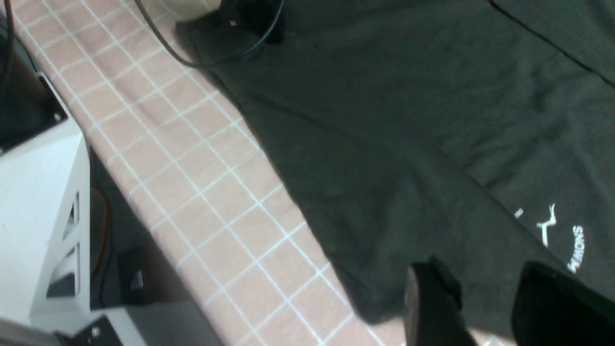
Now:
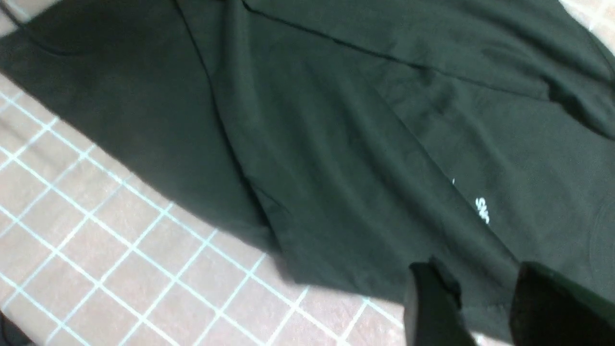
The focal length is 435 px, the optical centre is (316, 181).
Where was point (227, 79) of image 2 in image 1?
[358, 82]
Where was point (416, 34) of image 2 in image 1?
[535, 70]
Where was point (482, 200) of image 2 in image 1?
[580, 228]
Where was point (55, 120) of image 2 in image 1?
[215, 93]
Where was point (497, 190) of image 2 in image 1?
[596, 220]
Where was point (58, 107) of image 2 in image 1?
[220, 83]
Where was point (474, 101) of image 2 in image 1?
[585, 137]
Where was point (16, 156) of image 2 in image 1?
[181, 115]
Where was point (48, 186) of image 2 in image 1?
[200, 141]
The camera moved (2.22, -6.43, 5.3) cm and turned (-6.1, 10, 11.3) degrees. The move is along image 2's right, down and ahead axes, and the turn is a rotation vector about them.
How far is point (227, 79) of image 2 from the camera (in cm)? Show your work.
In image 1: (358, 82)
Lens distortion: small
Without the rotation = (358, 82) rotated by (6.1, -10, -11.3) degrees = (257, 33)
Shift in y = 33 - 79 = -46 px
Pixels from centre = 33 - 181 = -148 px
Depth = (focal length * move down - pixels from centre * move ahead) / shift = (435 * (-6.43) - (-148) * 5.3) / (-46) = (-2797.05 - (-784.4)) / (-46) = -2012.65 / (-46) = 43.8 cm
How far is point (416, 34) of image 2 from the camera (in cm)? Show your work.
In image 1: (535, 70)
Lens distortion: small
Without the rotation = (535, 70) rotated by (6.1, -10, -11.3) degrees = (424, -5)
Shift in y = -5 - 34 = -39 px
Pixels from centre = -5 - 181 = -186 px
Depth = (focal length * move down - pixels from centre * move ahead) / shift = (435 * (-6.43) - (-186) * 5.3) / (-39) = (-2797.05 - (-985.8)) / (-39) = -1811.25 / (-39) = 46.4 cm
